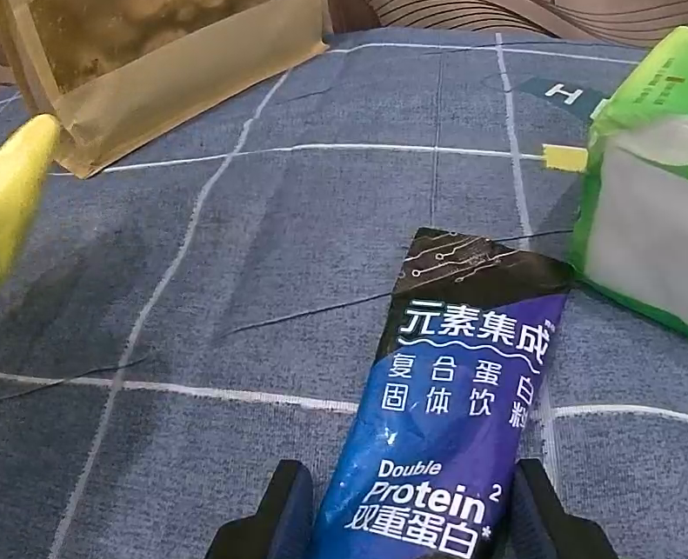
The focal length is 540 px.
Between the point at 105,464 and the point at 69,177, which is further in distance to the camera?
the point at 69,177

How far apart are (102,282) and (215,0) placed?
161 mm

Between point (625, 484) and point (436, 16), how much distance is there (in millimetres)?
320

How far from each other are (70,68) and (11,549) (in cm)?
19.9

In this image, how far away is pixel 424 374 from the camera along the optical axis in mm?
123

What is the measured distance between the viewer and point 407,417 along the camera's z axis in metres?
0.115

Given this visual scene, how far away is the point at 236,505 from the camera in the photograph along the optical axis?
0.387ft

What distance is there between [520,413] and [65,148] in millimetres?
241

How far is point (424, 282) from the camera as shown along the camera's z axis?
0.484 ft

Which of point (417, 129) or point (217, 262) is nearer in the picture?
point (217, 262)

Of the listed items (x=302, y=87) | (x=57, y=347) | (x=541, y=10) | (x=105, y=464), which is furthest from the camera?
(x=541, y=10)

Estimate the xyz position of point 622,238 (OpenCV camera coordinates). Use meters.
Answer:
(0.071, -0.012, 0.125)

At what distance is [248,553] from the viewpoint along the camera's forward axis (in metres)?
0.079

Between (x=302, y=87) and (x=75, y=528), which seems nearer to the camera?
(x=75, y=528)

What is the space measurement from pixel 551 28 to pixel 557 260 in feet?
0.826

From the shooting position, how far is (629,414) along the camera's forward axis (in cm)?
12.2

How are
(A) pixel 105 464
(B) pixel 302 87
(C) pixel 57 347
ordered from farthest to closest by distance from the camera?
(B) pixel 302 87 > (C) pixel 57 347 > (A) pixel 105 464

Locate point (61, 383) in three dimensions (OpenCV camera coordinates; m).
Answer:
(-0.091, 0.031, 0.152)

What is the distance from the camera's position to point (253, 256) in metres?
0.181

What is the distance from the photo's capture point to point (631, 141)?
0.107 meters

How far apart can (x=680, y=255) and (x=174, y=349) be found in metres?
0.144

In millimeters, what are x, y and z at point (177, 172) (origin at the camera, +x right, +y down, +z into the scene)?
(-75, -49, 230)

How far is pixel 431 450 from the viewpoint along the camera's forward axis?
107 millimetres
